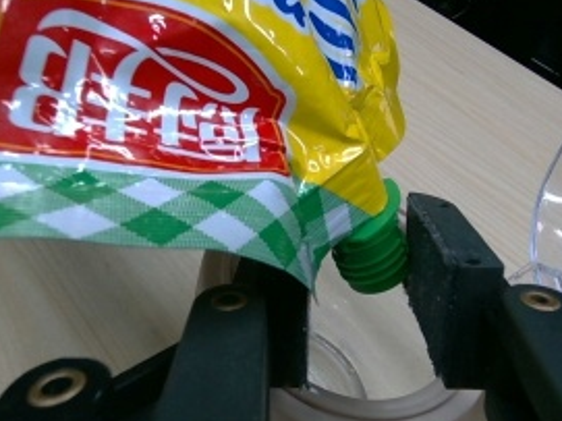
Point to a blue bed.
I'd need a view that shows the blue bed, and this one doesn't.
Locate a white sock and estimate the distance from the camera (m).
There isn't a white sock in this view.
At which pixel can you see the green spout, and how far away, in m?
(374, 254), 0.089m
